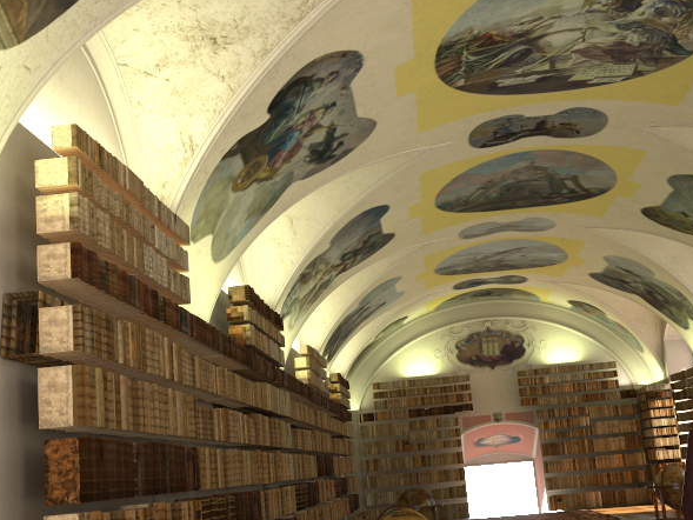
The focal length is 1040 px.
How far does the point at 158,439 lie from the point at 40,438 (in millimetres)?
3453

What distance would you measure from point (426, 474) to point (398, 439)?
1756 mm

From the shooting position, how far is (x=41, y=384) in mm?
7946

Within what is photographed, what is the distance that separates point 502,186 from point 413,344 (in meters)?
16.1

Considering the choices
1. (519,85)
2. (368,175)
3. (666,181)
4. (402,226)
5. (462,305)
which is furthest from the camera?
(462,305)

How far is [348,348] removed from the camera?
35.1 metres

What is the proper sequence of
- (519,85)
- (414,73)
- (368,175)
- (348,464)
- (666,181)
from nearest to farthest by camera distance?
1. (414,73)
2. (519,85)
3. (368,175)
4. (666,181)
5. (348,464)

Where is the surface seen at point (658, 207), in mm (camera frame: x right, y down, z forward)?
(6729, -1131, 22423)

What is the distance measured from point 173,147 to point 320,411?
13725mm

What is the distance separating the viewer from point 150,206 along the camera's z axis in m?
10.4

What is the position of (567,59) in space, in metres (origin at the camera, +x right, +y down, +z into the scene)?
(3.24, -2.93, 15.19)

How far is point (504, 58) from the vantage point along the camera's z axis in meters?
14.8

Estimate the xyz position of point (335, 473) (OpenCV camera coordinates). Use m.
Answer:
(-0.27, 5.57, 27.28)

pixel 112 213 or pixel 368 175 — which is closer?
pixel 112 213

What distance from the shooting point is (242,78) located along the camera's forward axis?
38.6ft

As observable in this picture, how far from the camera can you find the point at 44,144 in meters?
9.47

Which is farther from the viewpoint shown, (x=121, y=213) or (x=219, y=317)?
(x=219, y=317)

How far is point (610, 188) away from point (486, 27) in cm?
931

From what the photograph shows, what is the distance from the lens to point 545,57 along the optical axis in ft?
49.3

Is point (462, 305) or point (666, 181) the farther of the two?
point (462, 305)

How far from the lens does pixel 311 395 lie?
2335 cm

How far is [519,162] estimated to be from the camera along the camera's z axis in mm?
20352

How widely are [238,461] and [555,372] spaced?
77.6ft
